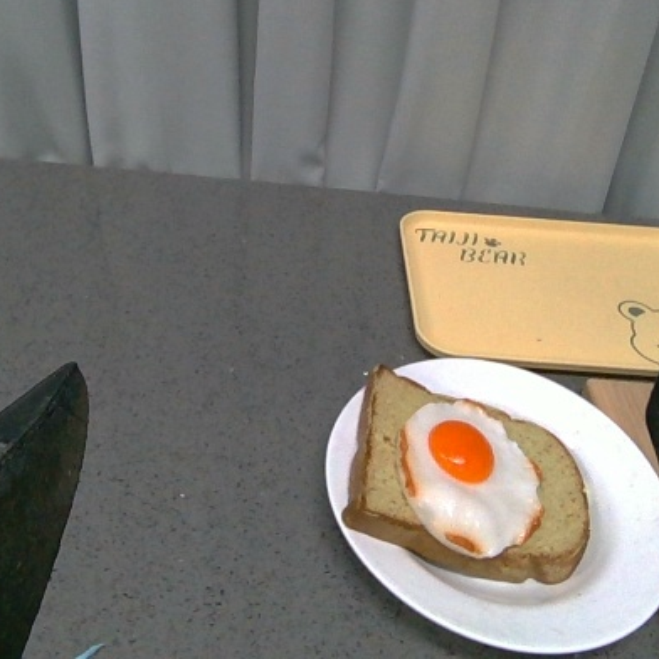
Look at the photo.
**Question:** Check whether the plate at (621,582) lies right of the TCP. Return a boolean.
**Answer:** True

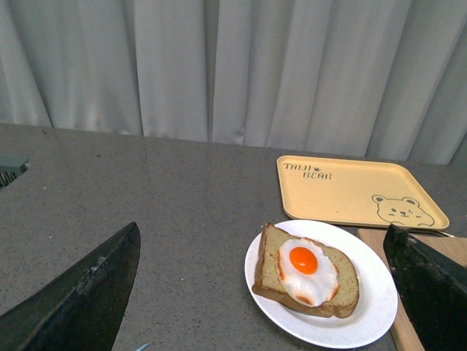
**Question:** Check whether the plate at (372,318) lies right of the TCP. Return a boolean.
**Answer:** True

